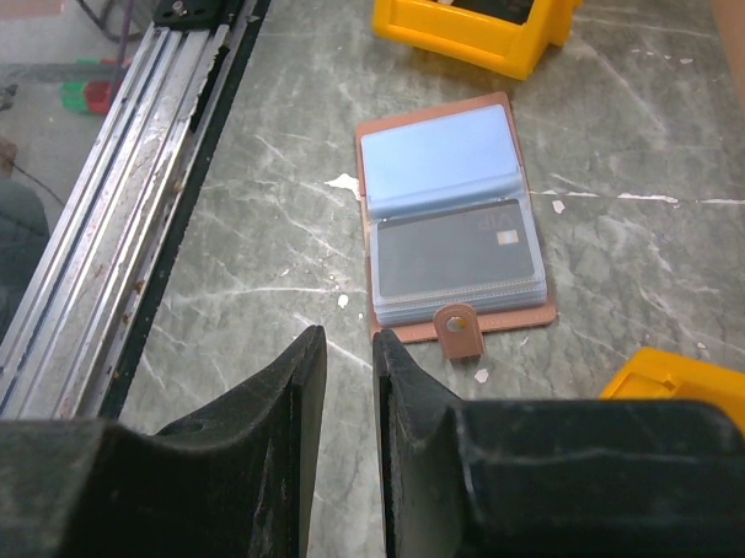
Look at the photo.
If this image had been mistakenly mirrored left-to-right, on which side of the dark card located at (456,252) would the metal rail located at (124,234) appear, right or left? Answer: Right.
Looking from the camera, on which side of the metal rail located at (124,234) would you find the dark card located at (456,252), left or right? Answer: Right.
